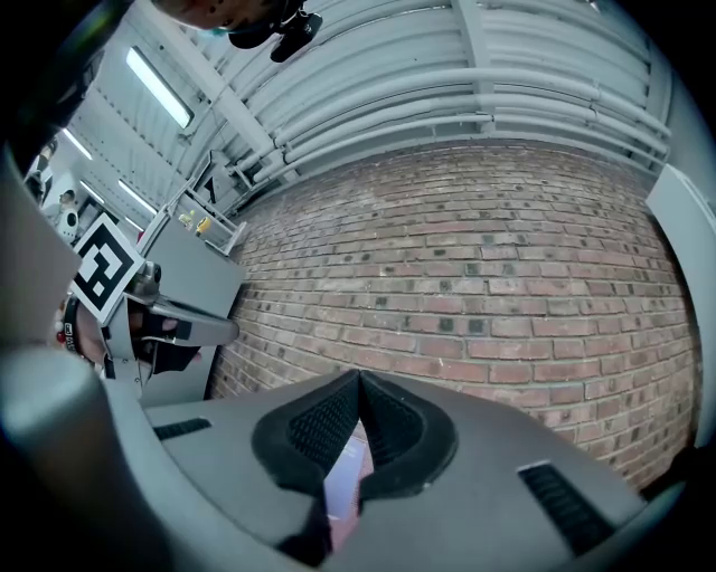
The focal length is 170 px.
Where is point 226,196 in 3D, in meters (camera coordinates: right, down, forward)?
(-1.677, -1.142, 1.656)

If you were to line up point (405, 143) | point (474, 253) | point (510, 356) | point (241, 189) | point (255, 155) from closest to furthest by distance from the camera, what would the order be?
point (510, 356)
point (474, 253)
point (405, 143)
point (255, 155)
point (241, 189)

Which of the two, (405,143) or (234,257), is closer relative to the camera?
(405,143)

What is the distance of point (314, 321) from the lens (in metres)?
0.601

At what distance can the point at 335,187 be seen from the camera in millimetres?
1037

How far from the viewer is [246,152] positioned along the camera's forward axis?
1436 mm

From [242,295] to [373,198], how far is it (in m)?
0.940

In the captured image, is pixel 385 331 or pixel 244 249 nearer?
pixel 385 331

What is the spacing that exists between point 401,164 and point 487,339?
1.017m

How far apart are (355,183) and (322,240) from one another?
471mm

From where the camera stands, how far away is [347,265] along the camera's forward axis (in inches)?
25.98

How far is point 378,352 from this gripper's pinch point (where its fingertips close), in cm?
38.6

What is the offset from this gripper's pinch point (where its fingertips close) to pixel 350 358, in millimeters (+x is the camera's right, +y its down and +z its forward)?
(-19, 165, 380)

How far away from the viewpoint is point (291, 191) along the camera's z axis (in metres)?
1.367

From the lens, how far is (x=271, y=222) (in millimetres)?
1208

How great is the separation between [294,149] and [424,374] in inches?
65.50

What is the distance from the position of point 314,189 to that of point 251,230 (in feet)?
2.348

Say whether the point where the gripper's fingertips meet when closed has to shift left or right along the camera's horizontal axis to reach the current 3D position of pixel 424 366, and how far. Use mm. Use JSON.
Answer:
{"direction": "right", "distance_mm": 176}

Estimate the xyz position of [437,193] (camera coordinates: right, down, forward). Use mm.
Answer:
(347, -408, 650)

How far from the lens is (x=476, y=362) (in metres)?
0.350

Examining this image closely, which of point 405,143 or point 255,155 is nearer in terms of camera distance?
point 405,143

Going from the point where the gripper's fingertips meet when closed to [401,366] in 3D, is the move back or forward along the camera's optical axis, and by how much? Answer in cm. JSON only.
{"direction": "forward", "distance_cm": 31.4}

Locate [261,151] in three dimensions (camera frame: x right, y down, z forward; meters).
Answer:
(-0.844, -1.163, 1.099)

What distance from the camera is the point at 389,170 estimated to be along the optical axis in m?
0.888

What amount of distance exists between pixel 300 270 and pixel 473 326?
2.336ft

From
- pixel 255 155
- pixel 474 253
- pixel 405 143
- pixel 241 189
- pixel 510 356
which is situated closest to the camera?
pixel 510 356

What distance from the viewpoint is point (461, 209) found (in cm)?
56.6
